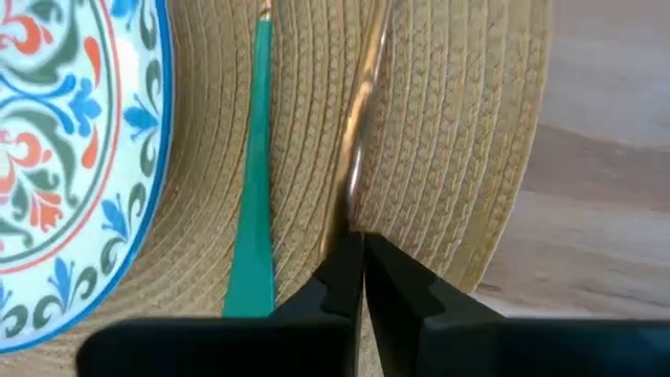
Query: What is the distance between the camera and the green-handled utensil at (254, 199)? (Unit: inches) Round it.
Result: 4
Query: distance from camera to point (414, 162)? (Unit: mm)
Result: 99
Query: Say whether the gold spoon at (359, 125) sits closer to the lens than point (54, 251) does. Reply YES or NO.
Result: YES
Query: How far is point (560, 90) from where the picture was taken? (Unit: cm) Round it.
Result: 9
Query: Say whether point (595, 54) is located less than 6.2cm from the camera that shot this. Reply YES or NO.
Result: NO
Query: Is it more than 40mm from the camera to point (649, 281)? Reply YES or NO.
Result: YES
